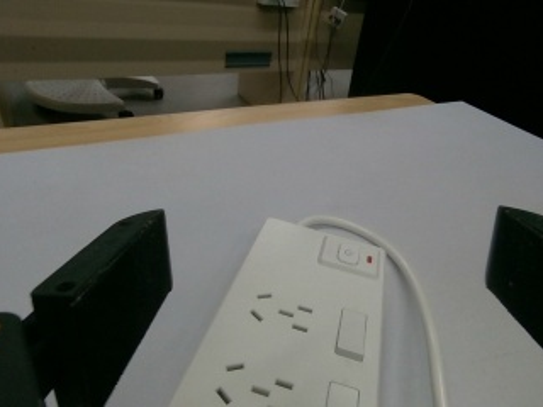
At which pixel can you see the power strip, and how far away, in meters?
[302,331], 0.186 meters

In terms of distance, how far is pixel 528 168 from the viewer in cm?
43.9

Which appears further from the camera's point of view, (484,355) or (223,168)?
(223,168)

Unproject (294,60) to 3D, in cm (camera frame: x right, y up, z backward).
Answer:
(10.9, 67.3, -172.1)

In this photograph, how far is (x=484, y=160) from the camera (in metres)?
0.441

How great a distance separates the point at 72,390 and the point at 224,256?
0.194 m

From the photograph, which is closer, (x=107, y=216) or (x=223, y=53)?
(x=107, y=216)

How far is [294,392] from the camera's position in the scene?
0.525 feet

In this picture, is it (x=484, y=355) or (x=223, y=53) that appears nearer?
(x=484, y=355)

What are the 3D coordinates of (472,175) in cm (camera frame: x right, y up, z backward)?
(22.8, 3.2, -40.5)

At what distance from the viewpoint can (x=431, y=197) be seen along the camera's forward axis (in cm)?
35.4

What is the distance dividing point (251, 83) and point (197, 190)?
1.758 metres

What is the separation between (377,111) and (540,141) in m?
0.244

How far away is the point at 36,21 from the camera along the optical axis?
1206 mm

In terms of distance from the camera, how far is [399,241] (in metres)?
0.293

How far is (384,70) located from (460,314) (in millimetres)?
1039

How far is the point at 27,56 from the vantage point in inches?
49.16

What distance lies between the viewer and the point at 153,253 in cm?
8.9

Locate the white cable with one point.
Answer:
[419,294]
